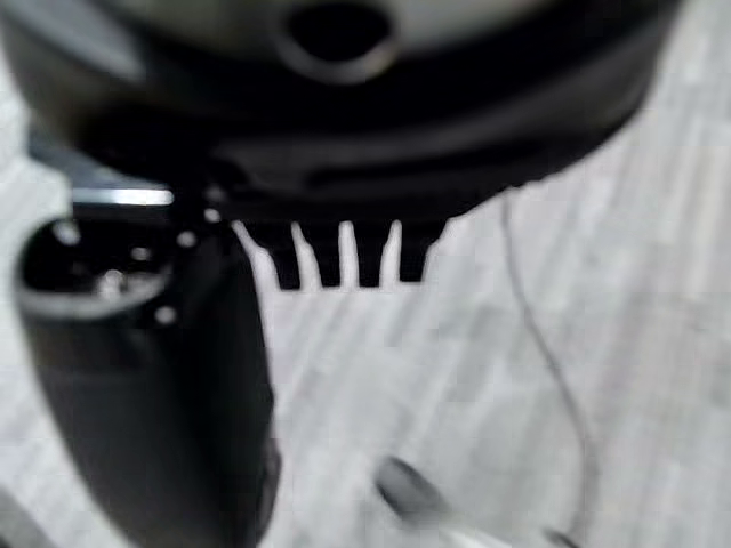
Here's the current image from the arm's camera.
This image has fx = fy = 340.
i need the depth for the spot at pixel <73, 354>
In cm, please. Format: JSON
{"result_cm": 6.2}

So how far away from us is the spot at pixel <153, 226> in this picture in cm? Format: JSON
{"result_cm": 7.1}

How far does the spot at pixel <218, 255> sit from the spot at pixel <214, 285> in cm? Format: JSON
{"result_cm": 0.7}

